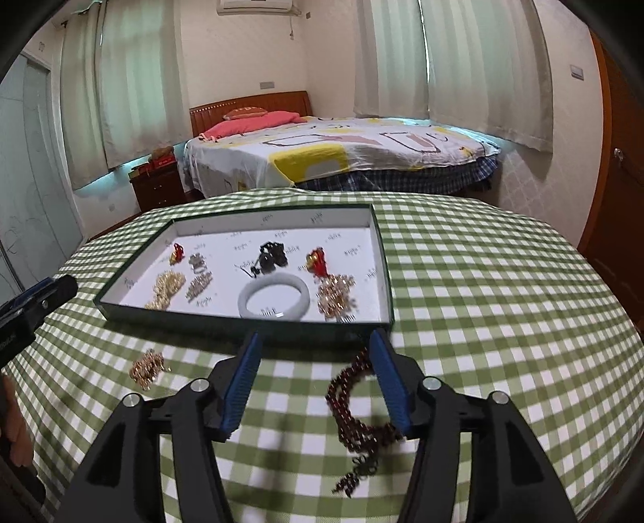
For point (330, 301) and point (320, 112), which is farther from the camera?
That would be point (320, 112).
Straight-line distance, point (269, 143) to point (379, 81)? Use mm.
approx 1486 millimetres
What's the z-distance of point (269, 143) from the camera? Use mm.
That's 729 millimetres.
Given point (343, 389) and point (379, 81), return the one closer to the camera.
Closer: point (343, 389)
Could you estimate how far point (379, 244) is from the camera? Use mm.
Somewhere near 254 millimetres.
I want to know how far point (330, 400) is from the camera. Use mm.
The depth is 151 millimetres.
